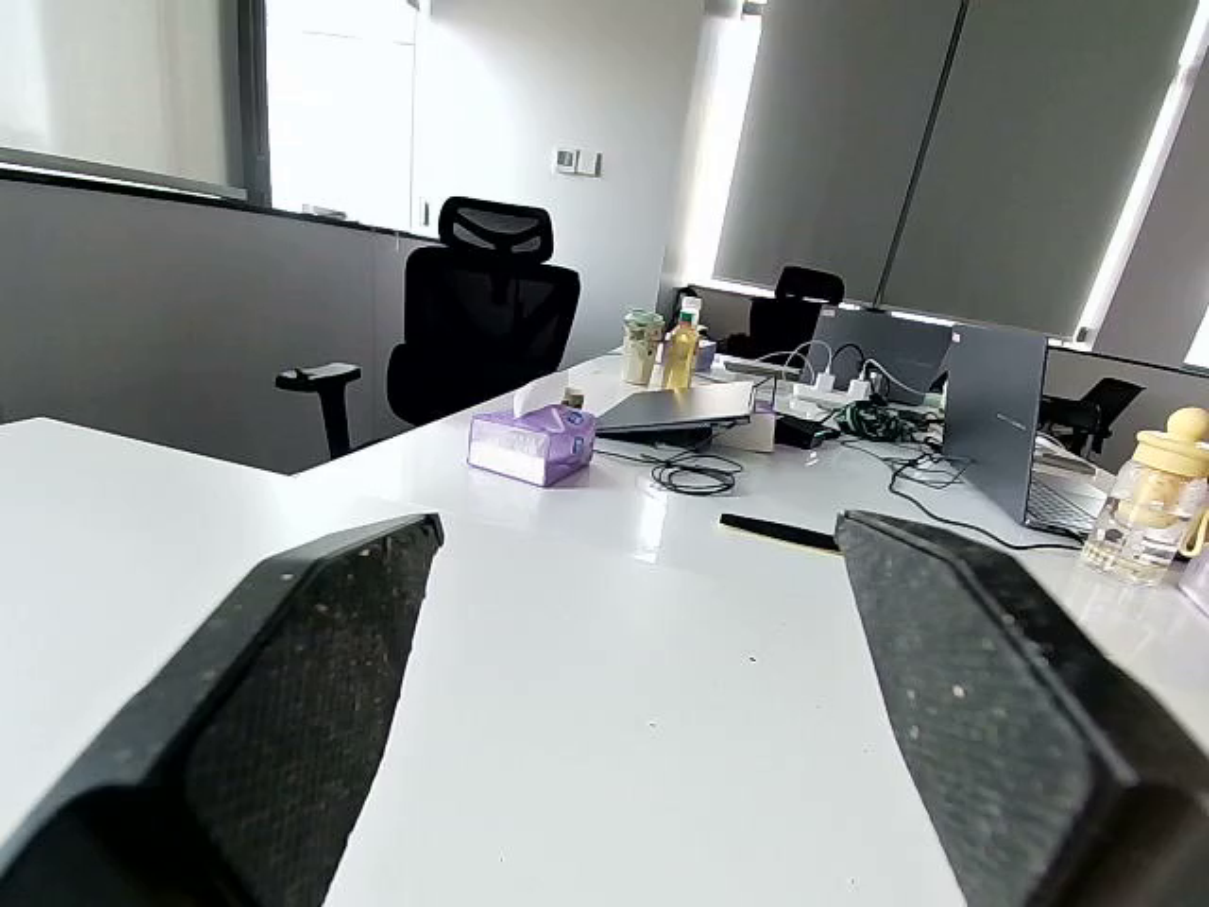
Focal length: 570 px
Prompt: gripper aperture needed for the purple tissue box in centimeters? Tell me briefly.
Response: From the image, the width of the purple tissue box is estimated at 7.3 cm.

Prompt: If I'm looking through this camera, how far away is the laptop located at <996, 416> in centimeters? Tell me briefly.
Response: Measured from the camera, the laptop located at <996, 416> is 78.6 cm away.

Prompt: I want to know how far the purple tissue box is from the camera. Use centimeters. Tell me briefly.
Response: From the lens, the purple tissue box is about 57.8 cm away.

